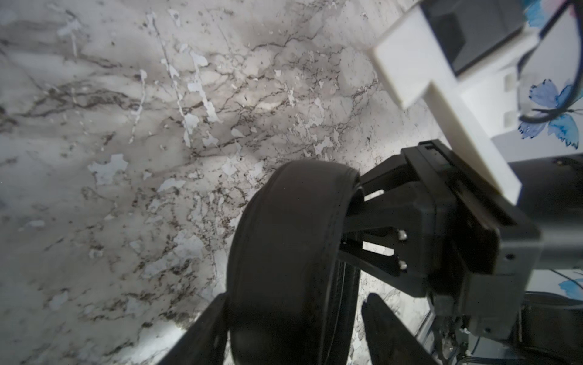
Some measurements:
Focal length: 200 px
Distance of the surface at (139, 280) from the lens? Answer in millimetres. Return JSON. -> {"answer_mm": 107}
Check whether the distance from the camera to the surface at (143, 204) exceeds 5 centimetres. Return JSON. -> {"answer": true}
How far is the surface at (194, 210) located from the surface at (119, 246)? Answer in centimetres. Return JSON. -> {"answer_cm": 3.8}
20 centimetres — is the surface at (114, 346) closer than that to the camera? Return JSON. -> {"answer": true}
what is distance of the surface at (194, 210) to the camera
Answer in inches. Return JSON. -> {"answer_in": 5.0}
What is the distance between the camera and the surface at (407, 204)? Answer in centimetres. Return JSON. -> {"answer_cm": 9.5}
